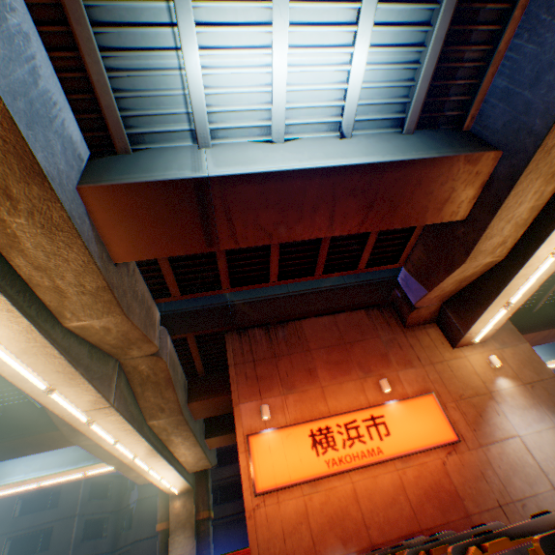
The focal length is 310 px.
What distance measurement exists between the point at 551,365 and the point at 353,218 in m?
25.1

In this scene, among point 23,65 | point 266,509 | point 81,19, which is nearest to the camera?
point 23,65

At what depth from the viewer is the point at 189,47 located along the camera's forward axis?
19.1 ft

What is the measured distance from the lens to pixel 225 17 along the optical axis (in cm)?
591

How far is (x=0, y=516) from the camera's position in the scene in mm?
28197

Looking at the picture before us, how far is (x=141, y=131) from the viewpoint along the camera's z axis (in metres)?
6.94

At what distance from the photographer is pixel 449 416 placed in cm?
1069

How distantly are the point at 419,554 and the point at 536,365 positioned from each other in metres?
10.6

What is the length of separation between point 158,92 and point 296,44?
307 centimetres

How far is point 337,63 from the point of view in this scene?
686 cm

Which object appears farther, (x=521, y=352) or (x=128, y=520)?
(x=128, y=520)

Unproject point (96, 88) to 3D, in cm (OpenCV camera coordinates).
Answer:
(-349, -365, 600)

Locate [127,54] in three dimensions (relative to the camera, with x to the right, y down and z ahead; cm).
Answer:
(-286, -425, 591)

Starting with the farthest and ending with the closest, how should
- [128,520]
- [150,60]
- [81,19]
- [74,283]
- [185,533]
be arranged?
[128,520] → [185,533] → [74,283] → [150,60] → [81,19]

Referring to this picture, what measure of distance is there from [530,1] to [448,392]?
1118cm

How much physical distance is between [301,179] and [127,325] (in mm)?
5897

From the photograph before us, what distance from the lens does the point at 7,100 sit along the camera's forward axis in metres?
4.28

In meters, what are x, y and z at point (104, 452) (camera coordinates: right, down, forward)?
(-7.76, 7.86, 14.16)

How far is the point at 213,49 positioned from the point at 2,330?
711cm

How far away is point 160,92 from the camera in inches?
255

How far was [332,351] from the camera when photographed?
12.3 metres

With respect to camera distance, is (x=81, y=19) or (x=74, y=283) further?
(x=74, y=283)

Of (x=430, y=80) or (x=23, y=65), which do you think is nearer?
(x=23, y=65)
